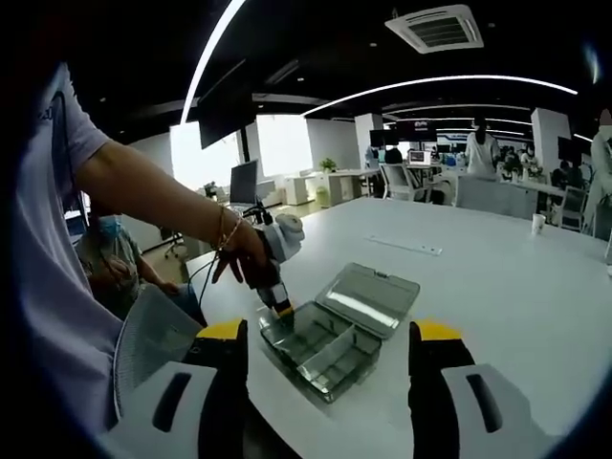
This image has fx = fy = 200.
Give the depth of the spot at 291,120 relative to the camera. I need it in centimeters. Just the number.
483
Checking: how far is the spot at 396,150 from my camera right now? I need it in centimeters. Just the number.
199
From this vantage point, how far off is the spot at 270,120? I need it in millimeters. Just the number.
4467
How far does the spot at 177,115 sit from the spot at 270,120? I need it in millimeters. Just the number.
2368
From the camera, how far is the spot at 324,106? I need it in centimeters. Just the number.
463
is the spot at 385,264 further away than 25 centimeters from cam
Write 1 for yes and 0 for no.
1
